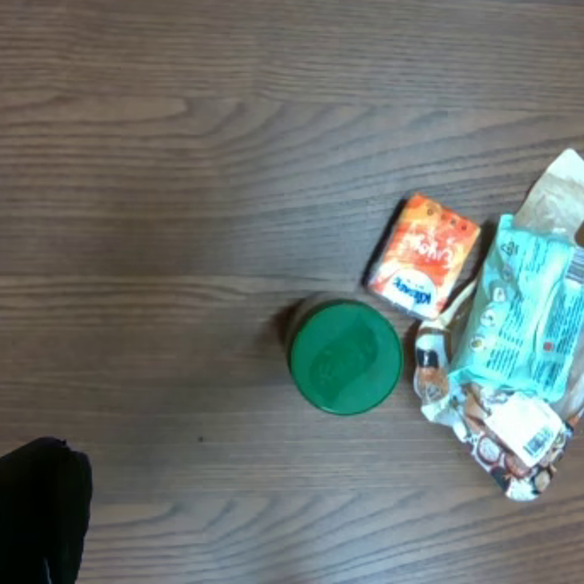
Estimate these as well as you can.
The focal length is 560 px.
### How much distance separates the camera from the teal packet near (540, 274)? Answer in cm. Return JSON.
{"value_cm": 37.3}

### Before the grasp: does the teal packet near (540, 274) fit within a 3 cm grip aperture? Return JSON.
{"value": false}

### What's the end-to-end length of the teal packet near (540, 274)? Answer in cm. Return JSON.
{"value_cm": 10.8}

